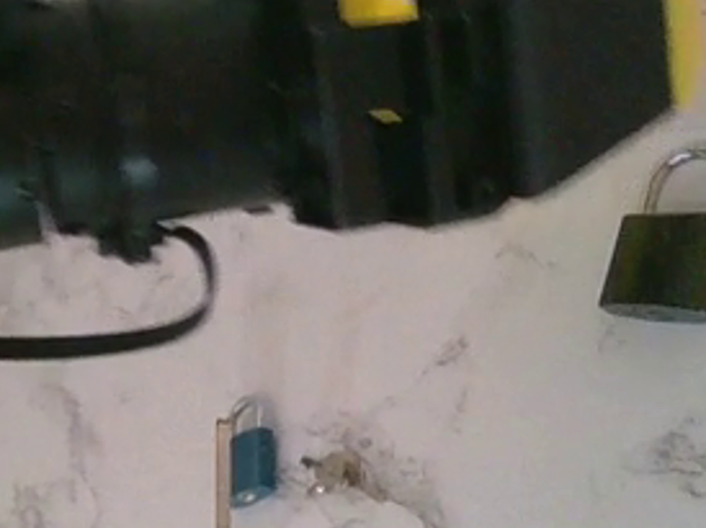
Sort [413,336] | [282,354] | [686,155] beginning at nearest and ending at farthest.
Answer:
[686,155]
[413,336]
[282,354]

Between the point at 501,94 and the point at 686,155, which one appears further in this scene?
the point at 686,155

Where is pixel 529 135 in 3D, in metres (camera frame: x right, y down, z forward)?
(0.033, -0.025, 0.202)

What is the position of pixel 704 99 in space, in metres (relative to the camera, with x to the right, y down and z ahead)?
(0.101, -0.048, 0.312)

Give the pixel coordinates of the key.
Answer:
[222,506]

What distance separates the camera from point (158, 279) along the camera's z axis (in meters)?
0.496

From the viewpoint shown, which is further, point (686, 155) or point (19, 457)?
point (19, 457)

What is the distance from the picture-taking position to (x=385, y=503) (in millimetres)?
336

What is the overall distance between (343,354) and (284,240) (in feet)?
0.242

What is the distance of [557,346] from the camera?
0.313 meters

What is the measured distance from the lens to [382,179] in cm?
21.1

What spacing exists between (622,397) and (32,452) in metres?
0.340

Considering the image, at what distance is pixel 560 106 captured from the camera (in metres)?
0.202

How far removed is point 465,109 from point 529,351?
13.3 cm

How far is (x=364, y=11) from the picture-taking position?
21.1 cm

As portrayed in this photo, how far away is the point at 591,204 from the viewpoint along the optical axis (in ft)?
1.068

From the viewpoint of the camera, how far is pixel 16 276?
62.3 centimetres

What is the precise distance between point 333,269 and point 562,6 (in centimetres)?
21.4
